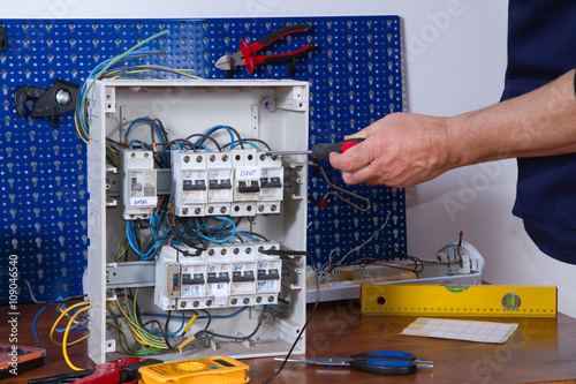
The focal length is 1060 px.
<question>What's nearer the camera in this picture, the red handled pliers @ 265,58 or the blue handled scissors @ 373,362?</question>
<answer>blue handled scissors</answer>
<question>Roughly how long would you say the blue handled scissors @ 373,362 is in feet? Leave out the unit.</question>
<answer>0.7</answer>
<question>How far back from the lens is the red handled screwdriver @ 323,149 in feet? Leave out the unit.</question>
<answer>4.4</answer>
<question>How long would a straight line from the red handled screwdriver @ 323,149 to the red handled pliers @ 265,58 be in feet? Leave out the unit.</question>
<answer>1.3</answer>
